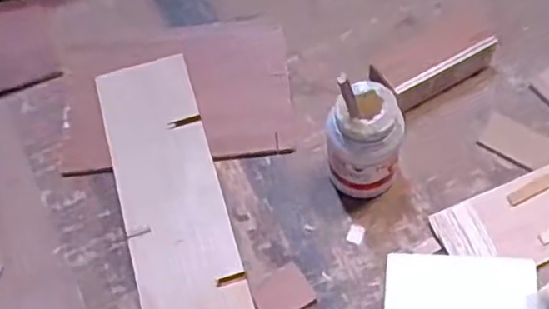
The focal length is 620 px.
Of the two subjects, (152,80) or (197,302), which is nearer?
(197,302)

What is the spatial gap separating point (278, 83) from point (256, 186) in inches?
5.39

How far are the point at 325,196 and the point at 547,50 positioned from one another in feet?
1.16

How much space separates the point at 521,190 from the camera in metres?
0.68

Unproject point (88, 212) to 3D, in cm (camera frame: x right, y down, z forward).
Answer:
(-21.5, 6.9, 73.8)

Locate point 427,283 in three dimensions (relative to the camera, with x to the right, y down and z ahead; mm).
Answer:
(165, 139, 647)

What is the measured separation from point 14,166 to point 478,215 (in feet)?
1.80

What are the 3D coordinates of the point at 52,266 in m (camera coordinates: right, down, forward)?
(-0.246, 0.125, 0.706)

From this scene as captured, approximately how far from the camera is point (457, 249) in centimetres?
65.8

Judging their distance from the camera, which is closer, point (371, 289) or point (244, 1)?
point (371, 289)

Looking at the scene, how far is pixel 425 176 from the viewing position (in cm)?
71.5

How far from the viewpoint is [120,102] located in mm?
788

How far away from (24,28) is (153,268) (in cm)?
40.8

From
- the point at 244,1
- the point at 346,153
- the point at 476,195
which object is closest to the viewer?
the point at 346,153

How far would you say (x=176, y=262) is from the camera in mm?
680

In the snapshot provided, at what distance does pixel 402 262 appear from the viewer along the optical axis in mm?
662

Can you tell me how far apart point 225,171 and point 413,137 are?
227mm

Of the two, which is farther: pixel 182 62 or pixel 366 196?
pixel 182 62

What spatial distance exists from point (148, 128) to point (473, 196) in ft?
1.29

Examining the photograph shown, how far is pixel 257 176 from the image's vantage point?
0.74 metres

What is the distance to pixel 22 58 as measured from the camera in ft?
2.79

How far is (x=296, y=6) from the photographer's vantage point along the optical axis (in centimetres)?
88.0

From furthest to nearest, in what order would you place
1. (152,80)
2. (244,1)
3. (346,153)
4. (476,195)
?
(244,1) > (152,80) > (476,195) > (346,153)
